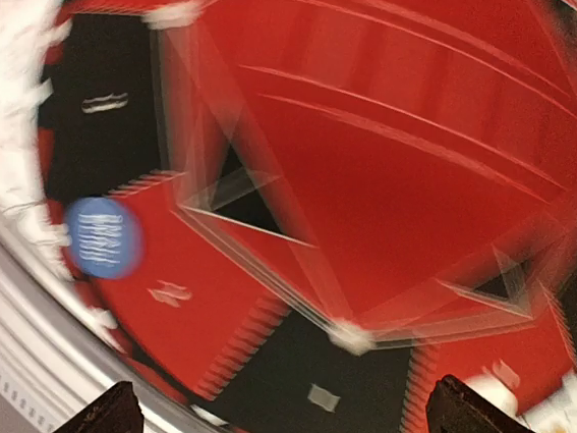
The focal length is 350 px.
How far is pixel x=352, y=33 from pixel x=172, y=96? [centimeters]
10.1 cm

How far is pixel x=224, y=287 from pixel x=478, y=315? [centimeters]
14.8 cm

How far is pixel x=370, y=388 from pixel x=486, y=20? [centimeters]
22.6 cm

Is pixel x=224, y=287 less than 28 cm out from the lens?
yes

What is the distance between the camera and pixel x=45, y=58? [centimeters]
17.2 cm

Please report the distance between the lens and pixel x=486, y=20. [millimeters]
154 mm

